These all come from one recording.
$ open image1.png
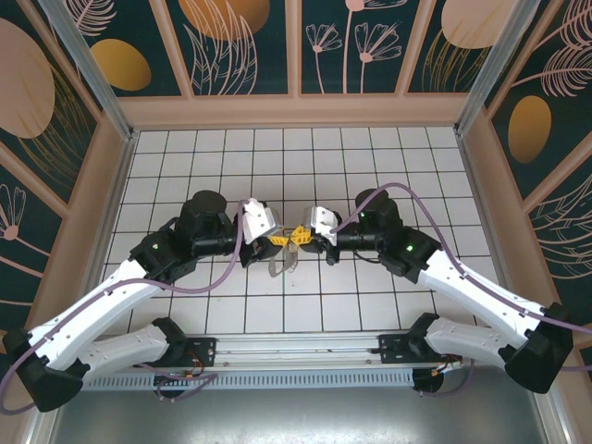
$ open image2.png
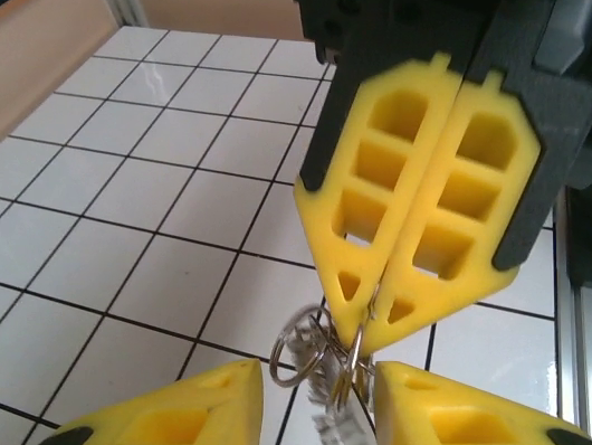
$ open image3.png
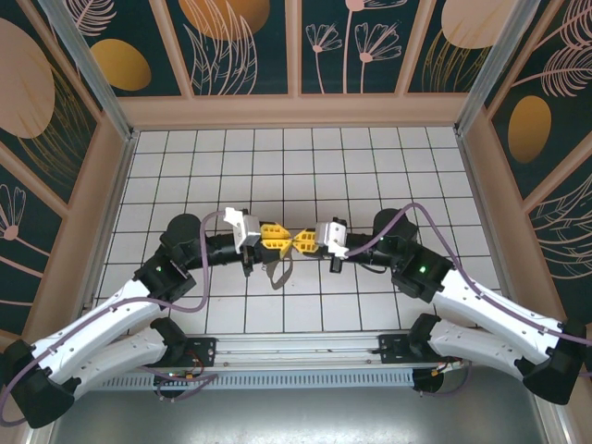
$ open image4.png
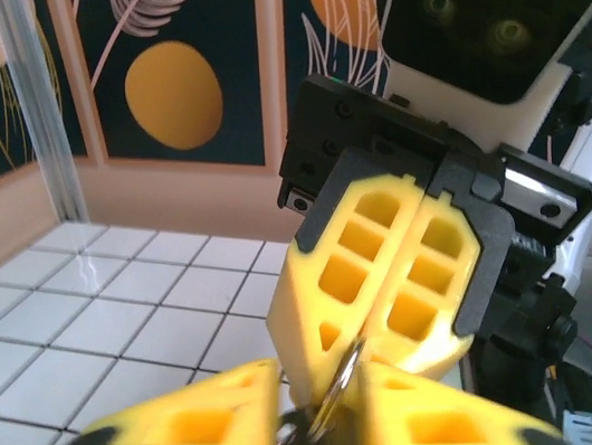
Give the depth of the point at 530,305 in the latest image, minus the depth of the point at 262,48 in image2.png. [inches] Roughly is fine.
-12
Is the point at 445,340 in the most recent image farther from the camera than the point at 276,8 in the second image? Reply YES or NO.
NO
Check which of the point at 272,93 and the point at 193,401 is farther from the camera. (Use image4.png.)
point at 272,93
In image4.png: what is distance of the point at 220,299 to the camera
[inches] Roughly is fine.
25
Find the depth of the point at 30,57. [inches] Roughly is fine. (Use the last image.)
30
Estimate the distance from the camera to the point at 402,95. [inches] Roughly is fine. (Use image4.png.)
6
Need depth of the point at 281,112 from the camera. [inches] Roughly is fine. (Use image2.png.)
23
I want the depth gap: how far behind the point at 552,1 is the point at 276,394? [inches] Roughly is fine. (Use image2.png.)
11
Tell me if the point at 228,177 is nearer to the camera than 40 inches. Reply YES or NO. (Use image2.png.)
YES
